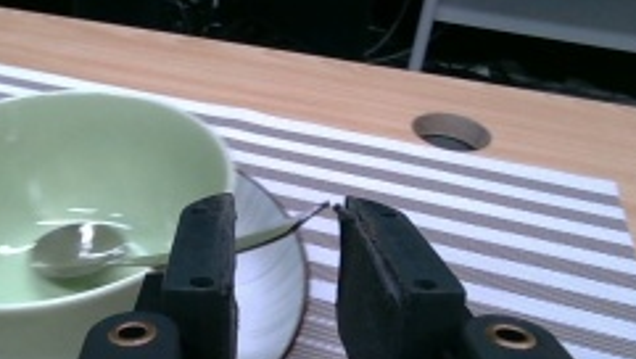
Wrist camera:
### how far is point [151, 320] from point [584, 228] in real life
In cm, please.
Approx. 29.0 cm

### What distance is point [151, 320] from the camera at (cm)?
Approx. 6.9 cm

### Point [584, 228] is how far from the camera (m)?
Approx. 0.314 m

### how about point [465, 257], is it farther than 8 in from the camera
Yes

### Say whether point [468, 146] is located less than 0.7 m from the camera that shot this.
Yes

